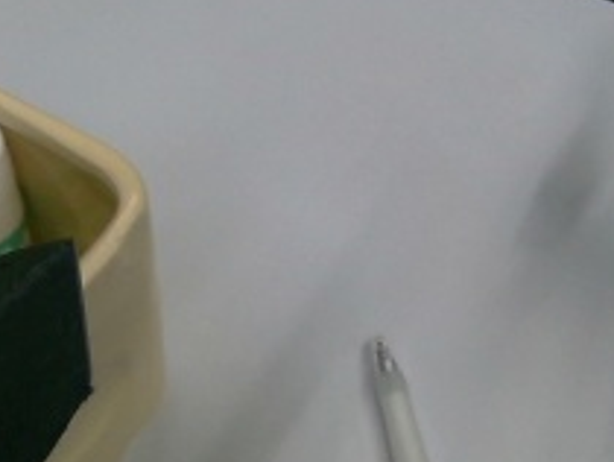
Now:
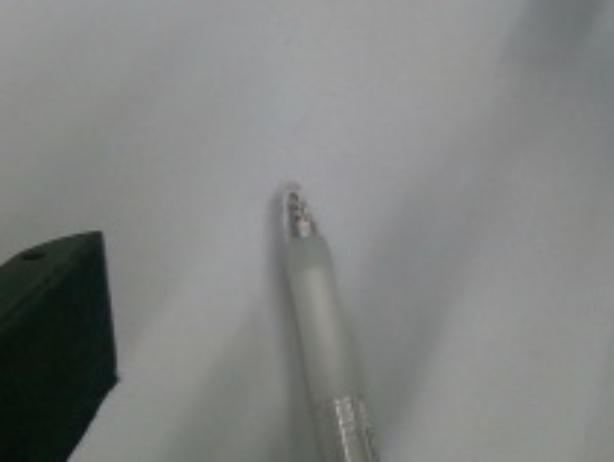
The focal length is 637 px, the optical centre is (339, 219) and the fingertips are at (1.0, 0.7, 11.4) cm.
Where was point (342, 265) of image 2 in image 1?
[413, 390]
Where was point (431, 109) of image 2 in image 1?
[468, 280]
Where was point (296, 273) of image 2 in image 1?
[385, 396]
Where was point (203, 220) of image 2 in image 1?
[319, 360]
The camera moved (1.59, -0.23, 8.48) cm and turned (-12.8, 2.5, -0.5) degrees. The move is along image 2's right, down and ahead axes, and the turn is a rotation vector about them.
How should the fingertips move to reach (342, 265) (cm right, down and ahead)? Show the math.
Same point in image 1: (413, 390)
Lens distortion: small
Corrected for the turn = (413, 390) rotated by (12.8, -2.5, 0.5) degrees = (382, 244)
Parallax in x = 382 - 342 = 40 px
Pixels from centre = 382 - 339 = 43 px
Depth = (focal length * move right - pixels from centre * move ahead) / parallax = (637 * 1.59 - 43 * 8.48) / 40 = (1012.83 - 364.64) / 40 = 648.19 / 40 = 16.2 cm
Right of the camera = (x - centre x) * depth / focal length = (342 - 339) * 16.2 / 637 = 0.1 cm
Down from the camera = (y - centre y) * depth / focal length = (265 - 219) * 16.2 / 637 = 1.2 cm
Offset = (right, down, depth) - fingertips = (0.1, 1.2, 16.2) - (1.0, 0.7, 11.4) = (-0.9, 0.5, 4.8) cm
Is that point where the fingertips would close? no
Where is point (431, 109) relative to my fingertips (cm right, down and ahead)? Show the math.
Same point in image 1: (468, 280)
Lens distortion: small
Corrected for the turn = (468, 280) rotated by (12.8, -2.5, 0.5) degrees = (440, 138)
Parallax in y = 138 - 109 = 29 px
Pixels from centre = 138 - 219 = -81 px
Depth = (focal length * move down - pixels from centre * move ahead) / parallax = (637 * (-0.23) - (-81) * 8.48) / 29 = (-146.51 - (-686.88)) / 29 = 540.37 / 29 = 18.6 cm
Right of the camera = (x - centre x) * depth / focal length = (431 - 339) * 18.6 / 637 = 2.7 cm
Down from the camera = (y - centre y) * depth / focal length = (109 - 219) * 18.6 / 637 = -3.2 cm
Offset = (right, down, depth) - fingertips = (2.7, -3.2, 18.6) - (1.0, 0.7, 11.4) = (1.7, -3.9, 7.2) cm
Is that point where the fingertips would close? no
